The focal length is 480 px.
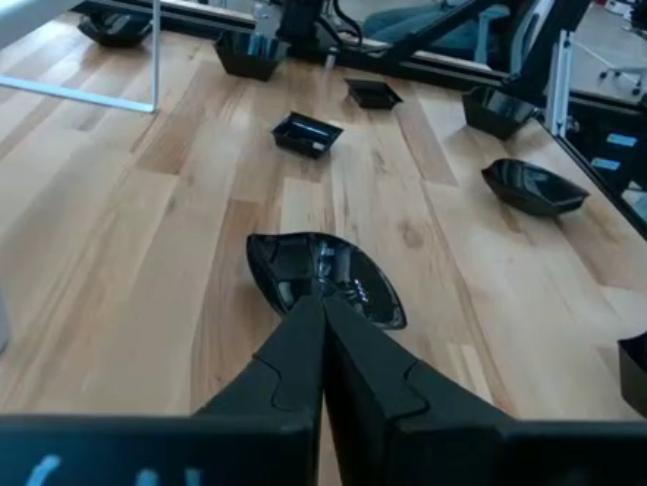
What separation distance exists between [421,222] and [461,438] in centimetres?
38.2

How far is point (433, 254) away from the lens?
0.385 meters

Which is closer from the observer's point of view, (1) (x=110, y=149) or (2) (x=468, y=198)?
(1) (x=110, y=149)

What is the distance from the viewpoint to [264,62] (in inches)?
23.04

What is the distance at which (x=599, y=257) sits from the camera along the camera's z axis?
1.456ft

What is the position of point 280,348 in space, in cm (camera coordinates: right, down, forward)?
(-0.7, 1.7, 7.6)

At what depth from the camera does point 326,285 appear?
0.287 metres

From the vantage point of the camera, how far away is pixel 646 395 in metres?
0.296

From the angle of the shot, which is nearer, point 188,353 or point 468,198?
point 188,353

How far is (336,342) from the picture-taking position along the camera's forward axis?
0.085m

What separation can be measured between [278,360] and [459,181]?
457mm

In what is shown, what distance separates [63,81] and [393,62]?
0.459 meters

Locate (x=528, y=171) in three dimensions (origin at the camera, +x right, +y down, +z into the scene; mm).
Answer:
(201, -71, 483)

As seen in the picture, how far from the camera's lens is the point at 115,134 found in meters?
0.415

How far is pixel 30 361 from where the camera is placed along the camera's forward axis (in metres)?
0.227

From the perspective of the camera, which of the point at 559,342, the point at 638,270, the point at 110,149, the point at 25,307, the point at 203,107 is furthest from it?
the point at 203,107

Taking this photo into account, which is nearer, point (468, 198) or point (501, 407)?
point (501, 407)

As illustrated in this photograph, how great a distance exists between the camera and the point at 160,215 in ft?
1.124

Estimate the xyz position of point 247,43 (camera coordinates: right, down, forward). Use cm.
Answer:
(-10.1, -26.1, 61.3)

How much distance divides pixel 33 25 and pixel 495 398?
0.993 feet

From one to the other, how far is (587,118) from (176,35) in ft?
2.097

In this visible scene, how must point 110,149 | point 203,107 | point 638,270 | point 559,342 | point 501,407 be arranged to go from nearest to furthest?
point 501,407 < point 559,342 < point 110,149 < point 638,270 < point 203,107
